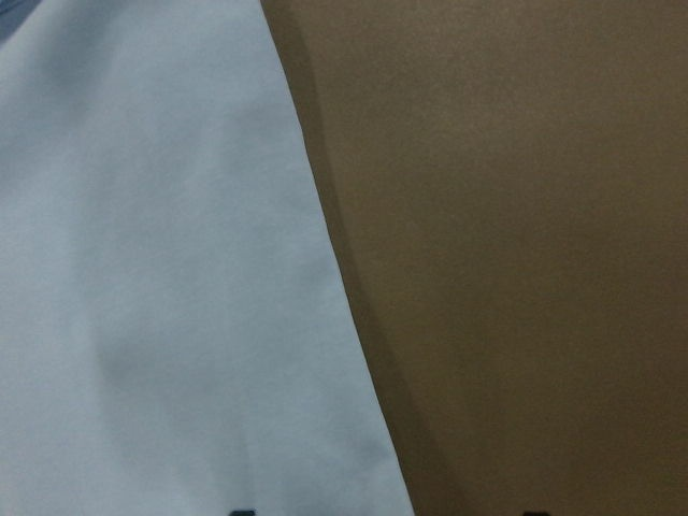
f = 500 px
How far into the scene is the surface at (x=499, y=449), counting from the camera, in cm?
I'd say 15.7 cm.
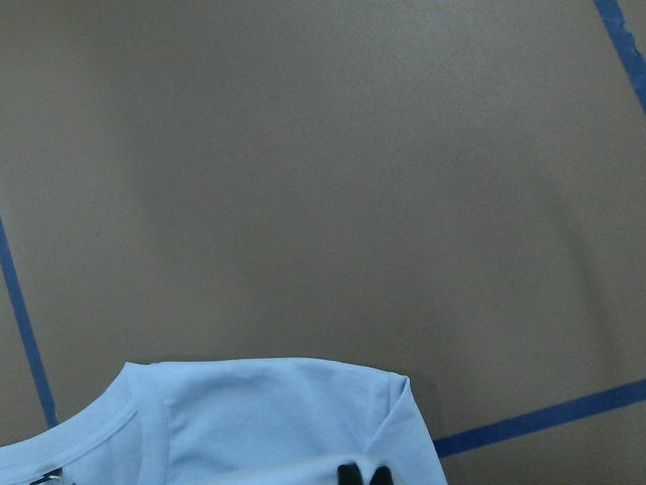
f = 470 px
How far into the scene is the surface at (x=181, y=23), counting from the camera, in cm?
I'd say 29.9 cm.
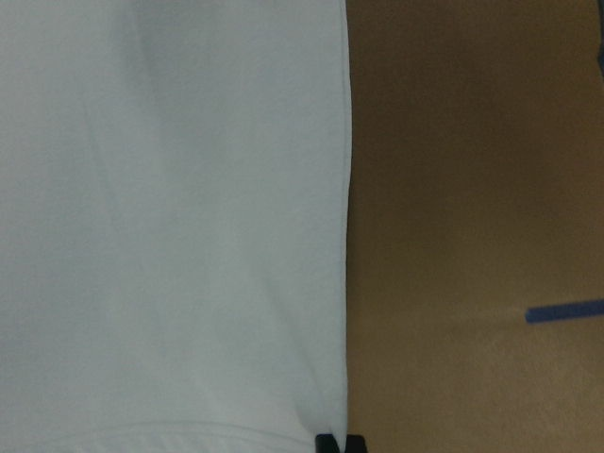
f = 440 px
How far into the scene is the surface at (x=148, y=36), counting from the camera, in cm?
I'd say 27.5 cm.
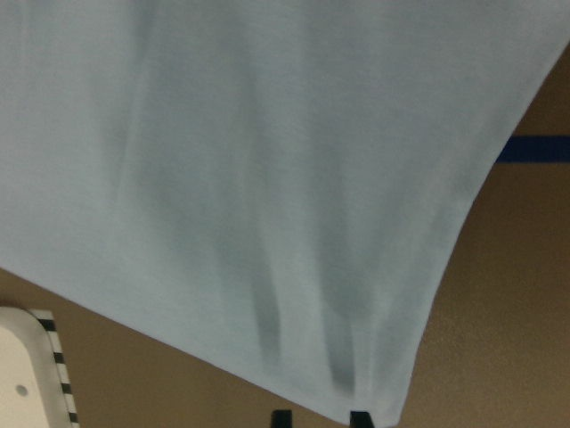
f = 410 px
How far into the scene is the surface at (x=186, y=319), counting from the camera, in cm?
I'd say 20.0 cm.
